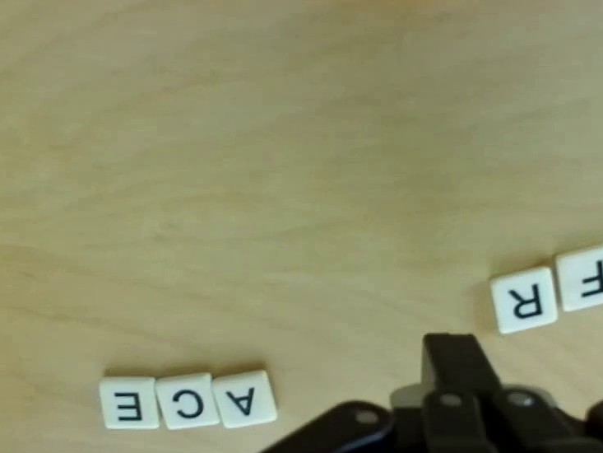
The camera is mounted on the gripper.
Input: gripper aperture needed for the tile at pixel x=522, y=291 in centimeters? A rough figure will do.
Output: approximately 2 centimeters
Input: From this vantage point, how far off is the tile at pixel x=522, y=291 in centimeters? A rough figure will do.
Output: approximately 19 centimeters
